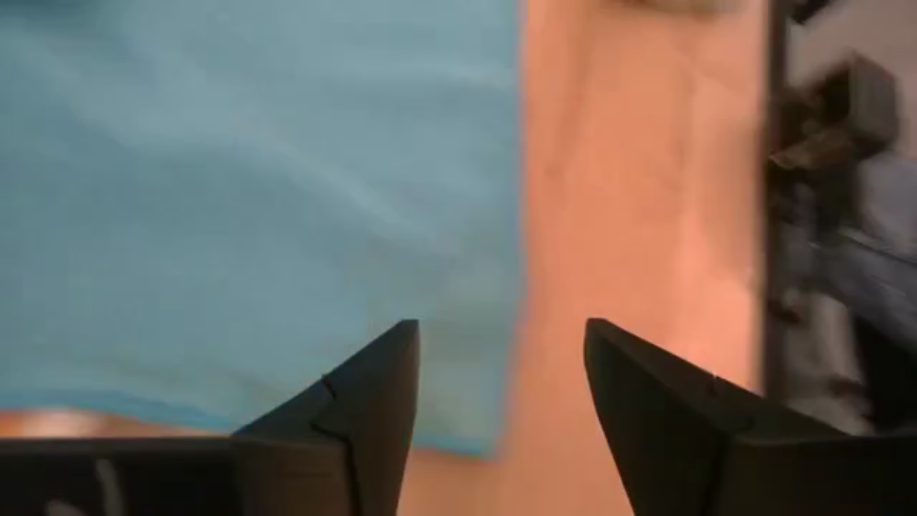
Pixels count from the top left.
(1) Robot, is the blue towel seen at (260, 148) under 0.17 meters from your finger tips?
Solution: Yes.
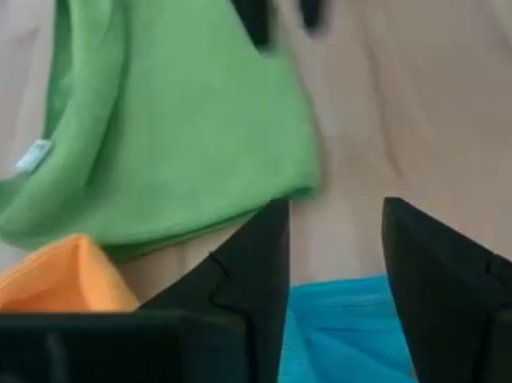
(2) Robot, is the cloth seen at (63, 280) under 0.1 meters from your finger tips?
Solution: No.
